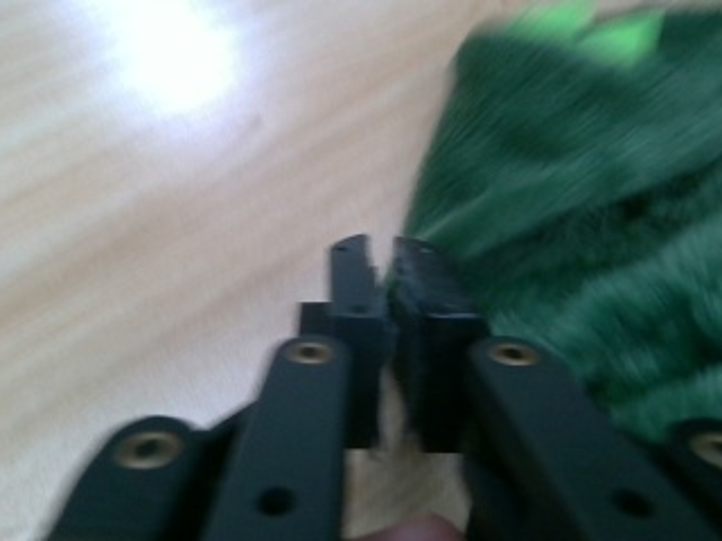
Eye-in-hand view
Question: How far is pixel (560, 57) from the garment at (646, 226) (cm)? Just the number.
Answer: 5

Question: For this photo, is pixel (560, 57) or pixel (271, 109) closer to the camera?
Answer: pixel (560, 57)

Question: Camera distance of pixel (62, 386) (cm)? Just the number.
Answer: 11

Question: Which one's further back, pixel (628, 73) or the garment at (646, 226)?
Answer: pixel (628, 73)

